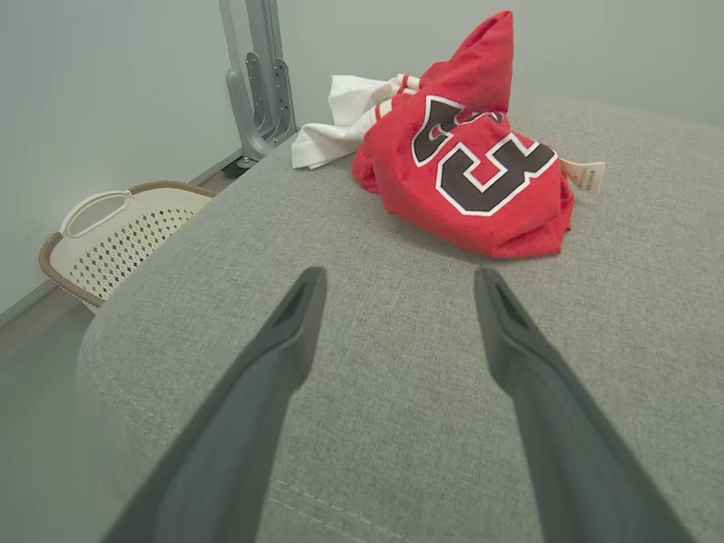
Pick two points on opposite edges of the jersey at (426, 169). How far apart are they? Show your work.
Real size ≈ 10.7 cm
Edges: (367, 190), (521, 136)
Size in pixels = √((521 − 367)² + (190 − 136)²) = 163 px
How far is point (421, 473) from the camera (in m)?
0.15
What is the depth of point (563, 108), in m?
0.38
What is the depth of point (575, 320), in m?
0.19
